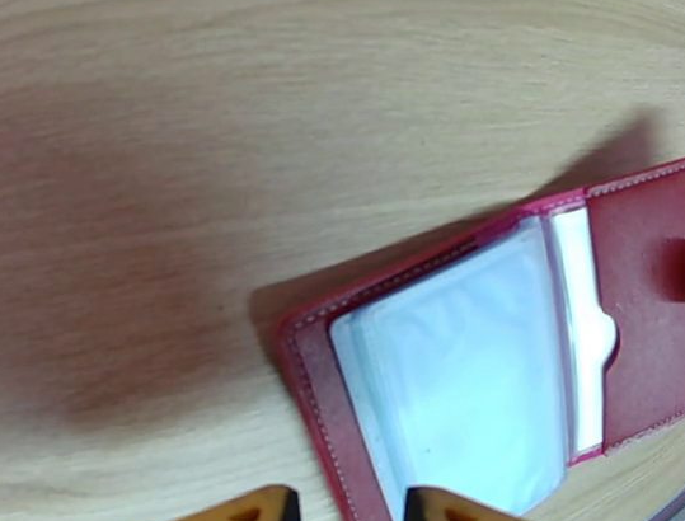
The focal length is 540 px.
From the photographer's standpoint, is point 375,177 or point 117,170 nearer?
point 117,170

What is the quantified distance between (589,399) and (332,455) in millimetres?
95

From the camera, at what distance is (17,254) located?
0.099 meters

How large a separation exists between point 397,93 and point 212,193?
0.166ft

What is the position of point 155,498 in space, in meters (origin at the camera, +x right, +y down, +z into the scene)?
(-0.048, 0.061, 0.121)

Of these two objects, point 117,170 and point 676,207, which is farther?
point 676,207

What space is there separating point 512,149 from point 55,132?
0.117 metres

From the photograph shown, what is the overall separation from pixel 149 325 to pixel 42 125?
5.0cm

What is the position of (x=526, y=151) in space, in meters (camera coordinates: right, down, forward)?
(0.053, -0.031, 0.145)

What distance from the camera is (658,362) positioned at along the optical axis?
16.5cm

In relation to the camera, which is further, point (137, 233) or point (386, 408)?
point (386, 408)

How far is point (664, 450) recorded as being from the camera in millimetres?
217

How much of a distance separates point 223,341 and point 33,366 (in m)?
0.046

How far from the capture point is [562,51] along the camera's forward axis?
144 millimetres

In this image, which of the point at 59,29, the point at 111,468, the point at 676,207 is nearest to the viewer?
the point at 59,29

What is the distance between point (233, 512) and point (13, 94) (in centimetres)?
9.2

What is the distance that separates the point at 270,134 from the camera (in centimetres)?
11.6

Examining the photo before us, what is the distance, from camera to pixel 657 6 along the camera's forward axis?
0.528 ft

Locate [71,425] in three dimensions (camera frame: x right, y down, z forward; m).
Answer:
(-0.064, 0.039, 0.110)

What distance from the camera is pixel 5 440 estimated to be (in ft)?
0.338

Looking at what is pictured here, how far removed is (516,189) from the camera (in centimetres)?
14.6

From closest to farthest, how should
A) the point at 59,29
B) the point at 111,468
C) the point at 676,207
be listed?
the point at 59,29, the point at 111,468, the point at 676,207

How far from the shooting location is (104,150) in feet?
0.336
